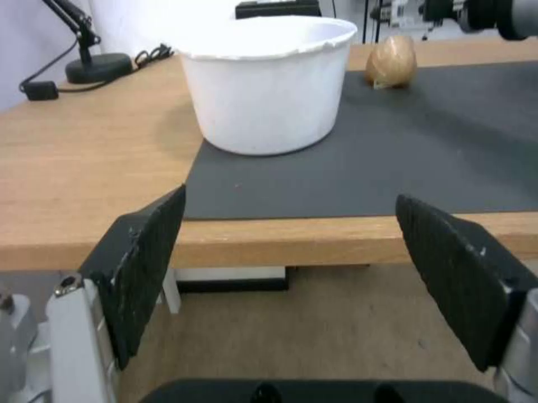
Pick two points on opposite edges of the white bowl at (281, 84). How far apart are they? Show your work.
Real span: about 18.6 cm
Opposite edges: (188, 89), (343, 81)
Apparent span = sqrt((343 - 188)^2 + (89 - 81)^2) = 155 px
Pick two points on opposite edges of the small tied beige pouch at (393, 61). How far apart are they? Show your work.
Real span: about 8.1 cm
Opposite edges: (366, 63), (416, 60)
Apparent span = sqrt((416 - 366)^2 + (63 - 60)^2) = 50 px
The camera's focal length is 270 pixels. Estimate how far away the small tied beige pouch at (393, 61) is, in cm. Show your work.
Depth = focal length * real span / apparent span = 270 * 8.1 / 50 = 43.7 cm
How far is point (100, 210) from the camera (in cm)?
28.6
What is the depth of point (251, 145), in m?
0.319
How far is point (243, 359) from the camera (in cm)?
99.5
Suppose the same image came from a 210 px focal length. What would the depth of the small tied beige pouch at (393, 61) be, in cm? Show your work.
Depth = focal length * real span / apparent span = 210 * 8.1 / 50 = 34.0 cm
